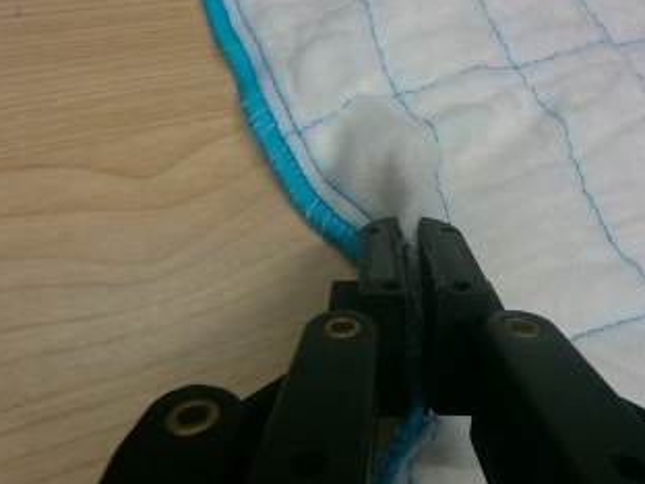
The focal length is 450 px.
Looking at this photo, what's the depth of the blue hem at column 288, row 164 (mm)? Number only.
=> 125
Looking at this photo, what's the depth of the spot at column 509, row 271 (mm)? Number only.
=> 104
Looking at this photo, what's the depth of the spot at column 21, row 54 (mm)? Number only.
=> 138
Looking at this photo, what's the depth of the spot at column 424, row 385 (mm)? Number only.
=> 83
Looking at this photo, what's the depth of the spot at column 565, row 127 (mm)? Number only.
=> 137
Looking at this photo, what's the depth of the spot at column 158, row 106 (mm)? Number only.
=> 132
